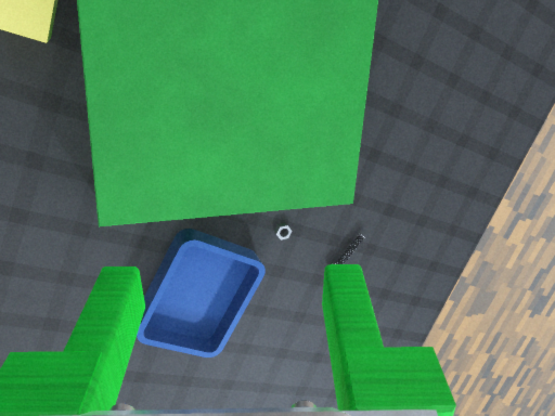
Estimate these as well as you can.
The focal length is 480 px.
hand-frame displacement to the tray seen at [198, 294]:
left 51 millimeters, then down 187 millimeters, then forward 215 millimeters
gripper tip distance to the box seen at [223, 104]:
193 millimeters
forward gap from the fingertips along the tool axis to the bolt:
259 millimeters
